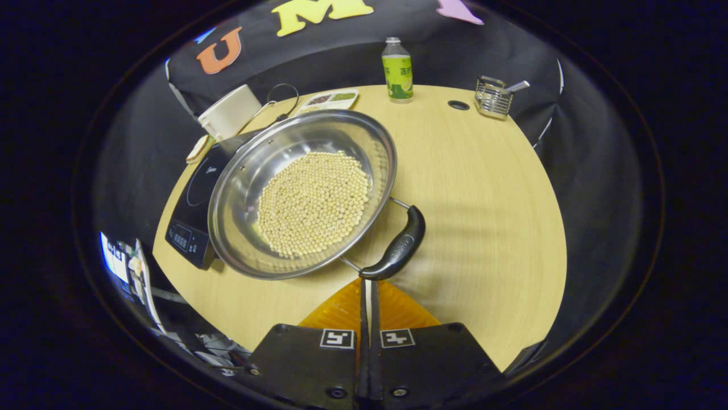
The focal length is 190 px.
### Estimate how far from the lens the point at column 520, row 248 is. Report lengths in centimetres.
16.9cm

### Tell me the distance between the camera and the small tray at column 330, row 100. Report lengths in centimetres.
41.4cm

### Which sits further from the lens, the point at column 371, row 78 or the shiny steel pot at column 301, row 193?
The point at column 371, row 78

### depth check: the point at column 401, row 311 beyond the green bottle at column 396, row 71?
No

